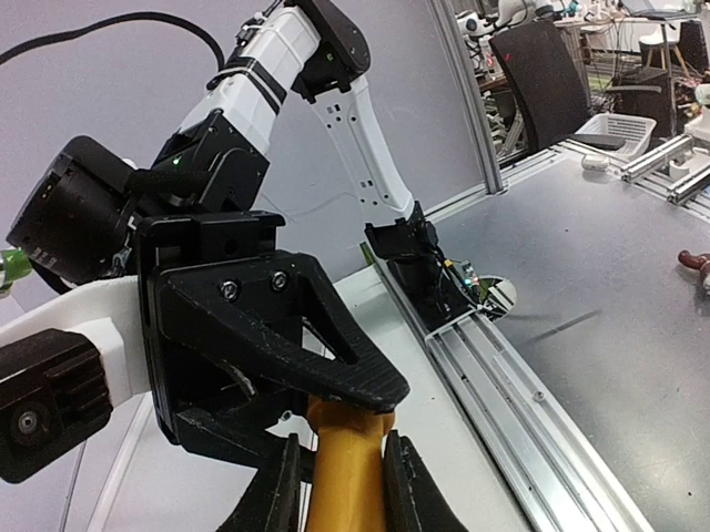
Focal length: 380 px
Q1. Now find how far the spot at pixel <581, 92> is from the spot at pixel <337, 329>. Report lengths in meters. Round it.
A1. That's roughly 1.65 m.

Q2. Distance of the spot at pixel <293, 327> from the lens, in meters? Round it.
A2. It's about 0.17 m away.

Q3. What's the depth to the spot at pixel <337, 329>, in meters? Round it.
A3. The spot at pixel <337, 329> sits about 0.12 m away.

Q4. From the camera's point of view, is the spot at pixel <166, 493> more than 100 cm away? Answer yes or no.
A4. no

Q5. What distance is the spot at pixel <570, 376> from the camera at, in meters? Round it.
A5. The spot at pixel <570, 376> sits about 0.37 m away.

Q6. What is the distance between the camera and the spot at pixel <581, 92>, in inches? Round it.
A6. 49 in.

